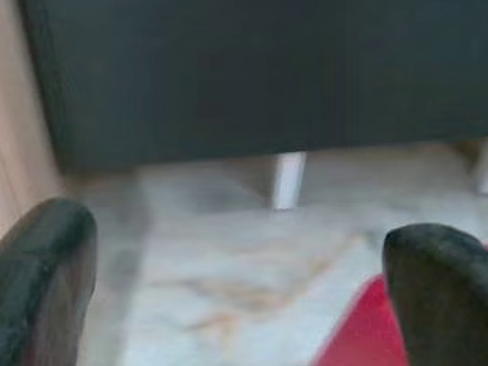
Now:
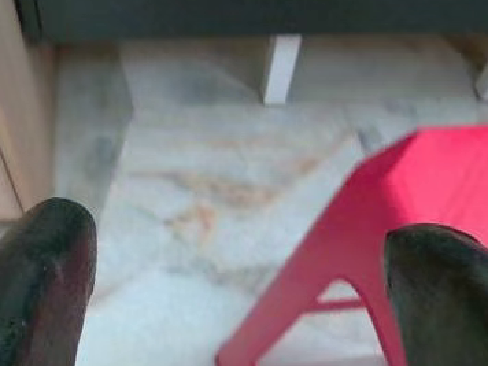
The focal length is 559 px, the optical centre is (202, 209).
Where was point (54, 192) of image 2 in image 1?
hidden
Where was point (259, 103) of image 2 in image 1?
[270, 209]
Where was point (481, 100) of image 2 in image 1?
[479, 194]
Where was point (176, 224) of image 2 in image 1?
[197, 330]
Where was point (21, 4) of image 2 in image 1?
[53, 138]
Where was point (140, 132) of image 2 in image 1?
[159, 242]
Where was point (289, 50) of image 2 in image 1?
[296, 156]
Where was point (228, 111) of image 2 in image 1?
[241, 218]
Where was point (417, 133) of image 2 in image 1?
hidden
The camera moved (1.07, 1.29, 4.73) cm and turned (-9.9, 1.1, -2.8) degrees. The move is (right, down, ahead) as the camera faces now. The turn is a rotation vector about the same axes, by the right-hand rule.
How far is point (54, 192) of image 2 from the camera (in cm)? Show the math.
Match in image 1: hidden, so can't triangulate
Depth ≈ 81.3 cm
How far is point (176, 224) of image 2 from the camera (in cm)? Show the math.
Match in image 1: (197, 330)
Lens distortion: small
Without the rotation = (197, 330) rotated by (9.9, -1.1, 2.8) degrees = (183, 231)
Disparity in x = 183 - 176 = 7 px, too small to triangulate
Depth ≈ 79.8 cm
